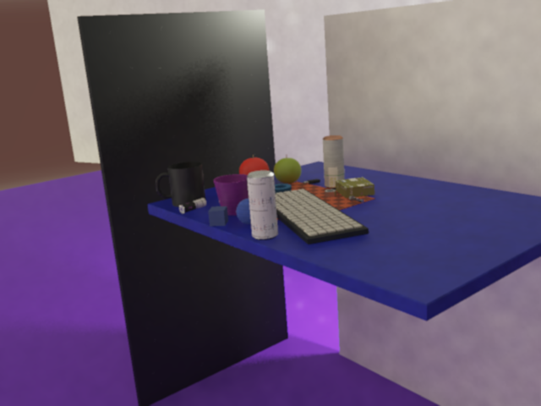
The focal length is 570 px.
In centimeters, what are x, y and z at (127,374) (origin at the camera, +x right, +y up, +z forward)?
(-52.3, -62.5, 208.3)

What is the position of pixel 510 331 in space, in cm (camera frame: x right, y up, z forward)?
(64.0, -34.1, 151.8)

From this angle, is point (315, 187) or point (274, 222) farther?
point (315, 187)

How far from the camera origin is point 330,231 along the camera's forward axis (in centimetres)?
112.0

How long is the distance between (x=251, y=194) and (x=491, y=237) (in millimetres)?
464

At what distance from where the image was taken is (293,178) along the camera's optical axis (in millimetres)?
1559

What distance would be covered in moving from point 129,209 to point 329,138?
2.165 feet

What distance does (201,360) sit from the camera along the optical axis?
1.994 m

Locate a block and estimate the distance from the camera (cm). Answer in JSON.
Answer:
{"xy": [218, 216], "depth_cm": 126.1}

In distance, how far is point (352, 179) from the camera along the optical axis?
1.464m

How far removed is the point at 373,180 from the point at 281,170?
9.96 inches

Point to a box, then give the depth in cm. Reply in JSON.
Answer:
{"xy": [355, 187], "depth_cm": 139.5}

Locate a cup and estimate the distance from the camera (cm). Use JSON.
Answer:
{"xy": [232, 191], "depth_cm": 130.6}

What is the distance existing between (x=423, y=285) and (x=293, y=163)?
0.725 metres

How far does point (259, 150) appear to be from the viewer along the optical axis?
6.562ft

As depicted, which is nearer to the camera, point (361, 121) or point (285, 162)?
point (285, 162)

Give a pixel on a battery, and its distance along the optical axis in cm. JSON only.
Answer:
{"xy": [192, 205], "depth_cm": 139.3}

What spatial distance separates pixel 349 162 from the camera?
1.843m

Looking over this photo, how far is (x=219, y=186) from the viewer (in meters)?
1.313

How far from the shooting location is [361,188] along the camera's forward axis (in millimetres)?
1399

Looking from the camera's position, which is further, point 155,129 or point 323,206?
point 155,129
